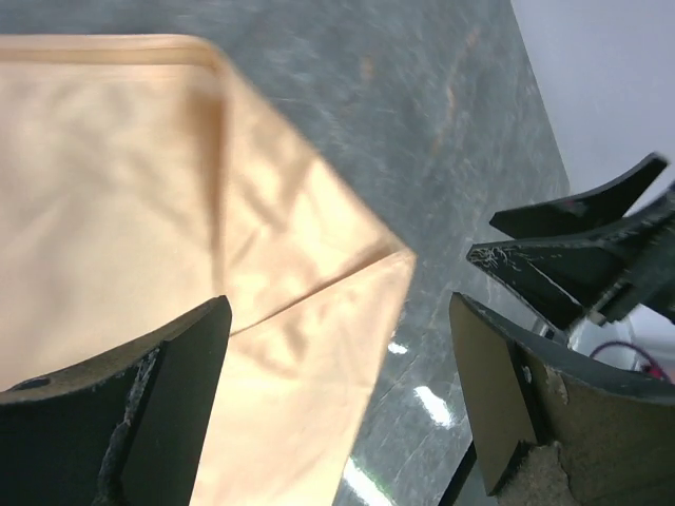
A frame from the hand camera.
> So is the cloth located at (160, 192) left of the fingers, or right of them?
Left.
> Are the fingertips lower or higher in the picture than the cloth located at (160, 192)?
Lower.
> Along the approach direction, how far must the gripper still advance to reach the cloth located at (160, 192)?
~9.7 cm.
